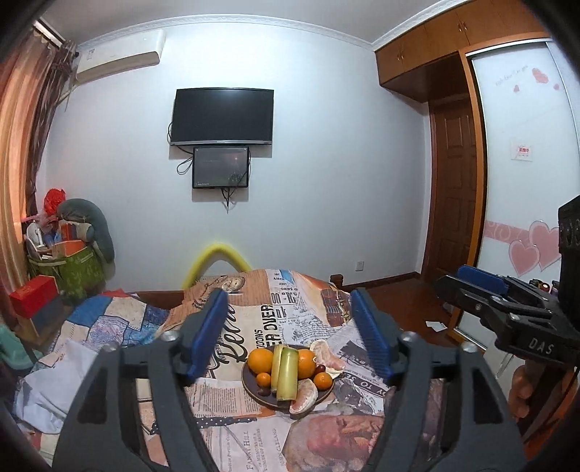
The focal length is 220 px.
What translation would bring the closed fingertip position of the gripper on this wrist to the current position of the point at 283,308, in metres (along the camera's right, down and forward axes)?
(-0.023, 0.213, 0.590)

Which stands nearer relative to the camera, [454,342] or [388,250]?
[454,342]

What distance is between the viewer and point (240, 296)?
2.445 feet

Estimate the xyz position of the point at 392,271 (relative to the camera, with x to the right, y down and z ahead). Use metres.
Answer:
(1.096, 0.399, 2.218)

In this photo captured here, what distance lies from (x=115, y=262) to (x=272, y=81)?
189.5cm

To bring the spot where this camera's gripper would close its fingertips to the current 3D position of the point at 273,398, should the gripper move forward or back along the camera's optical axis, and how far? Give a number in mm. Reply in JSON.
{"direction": "forward", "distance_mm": 209}

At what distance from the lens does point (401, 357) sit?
3.03 inches

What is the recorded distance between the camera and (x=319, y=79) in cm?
155.4

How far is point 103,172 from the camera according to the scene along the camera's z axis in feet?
3.948

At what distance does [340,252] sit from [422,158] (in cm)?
143.0

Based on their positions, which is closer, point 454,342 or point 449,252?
point 454,342

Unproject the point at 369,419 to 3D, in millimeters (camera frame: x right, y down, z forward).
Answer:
(140, 327, 275)

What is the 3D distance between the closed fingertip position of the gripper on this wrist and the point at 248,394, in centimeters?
36.1

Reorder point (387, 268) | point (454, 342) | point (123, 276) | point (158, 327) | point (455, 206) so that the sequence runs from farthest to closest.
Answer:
point (387, 268) → point (455, 206) → point (123, 276) → point (454, 342) → point (158, 327)

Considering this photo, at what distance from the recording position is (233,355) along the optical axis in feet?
1.527

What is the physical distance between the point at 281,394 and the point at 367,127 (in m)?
2.046

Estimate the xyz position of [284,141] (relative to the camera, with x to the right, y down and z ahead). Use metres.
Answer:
(-0.050, -0.701, 1.591)

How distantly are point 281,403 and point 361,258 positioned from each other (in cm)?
184.9

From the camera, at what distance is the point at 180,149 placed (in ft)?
4.518

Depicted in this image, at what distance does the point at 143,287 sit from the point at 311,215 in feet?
4.909

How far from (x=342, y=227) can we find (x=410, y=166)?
3.417ft

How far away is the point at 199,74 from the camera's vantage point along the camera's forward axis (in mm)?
1275

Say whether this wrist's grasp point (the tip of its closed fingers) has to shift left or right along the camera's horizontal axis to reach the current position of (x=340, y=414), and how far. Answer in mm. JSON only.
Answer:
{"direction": "right", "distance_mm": 91}

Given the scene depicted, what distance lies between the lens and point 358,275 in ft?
6.793

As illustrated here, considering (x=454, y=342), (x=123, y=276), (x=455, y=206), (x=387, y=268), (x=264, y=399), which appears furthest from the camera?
(x=387, y=268)

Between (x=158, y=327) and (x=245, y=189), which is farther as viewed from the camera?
(x=245, y=189)

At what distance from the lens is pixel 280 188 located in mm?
1662
